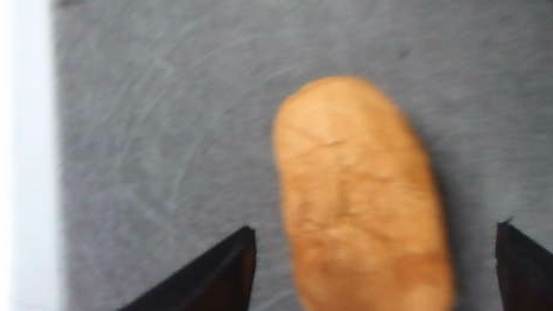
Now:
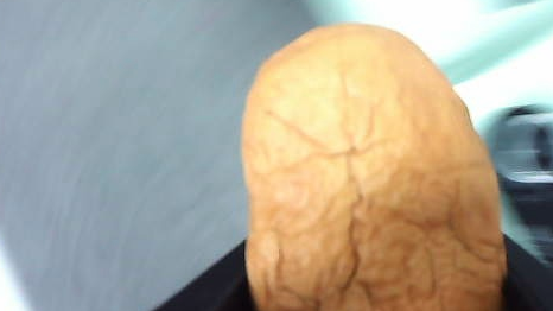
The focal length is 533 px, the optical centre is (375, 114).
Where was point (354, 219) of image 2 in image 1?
moved
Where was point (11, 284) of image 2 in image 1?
[50, 142]
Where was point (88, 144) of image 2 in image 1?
[206, 12]
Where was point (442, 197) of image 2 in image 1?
moved
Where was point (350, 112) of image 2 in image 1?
moved
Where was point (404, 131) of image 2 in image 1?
moved
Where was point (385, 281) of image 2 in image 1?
moved
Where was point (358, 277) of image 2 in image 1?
moved
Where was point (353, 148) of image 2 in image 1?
moved
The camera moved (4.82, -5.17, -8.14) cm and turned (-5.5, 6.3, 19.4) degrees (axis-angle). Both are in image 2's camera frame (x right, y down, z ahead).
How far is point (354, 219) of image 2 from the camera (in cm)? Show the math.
Same point in image 1: it moved, so can't triangulate
Estimated depth: about 8.4 cm
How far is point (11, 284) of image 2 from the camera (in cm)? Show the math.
Same point in image 1: (50, 142)
Lens distortion: small
Without the rotation = (50, 142) rotated by (5.5, -6.3, -19.4) degrees = (-10, 215)
Shift in y = 215 - 284 = -69 px
Pixels from centre = 215 - 114 = 101 px
Depth = (focal length * move down - pixels from centre * move ahead) / shift = (533 * (-5.17) - 101 * (-8.14)) / (-69) = (-2755.61 - (-822.14)) / (-69) = -1933.47 / (-69) = 28.0 cm
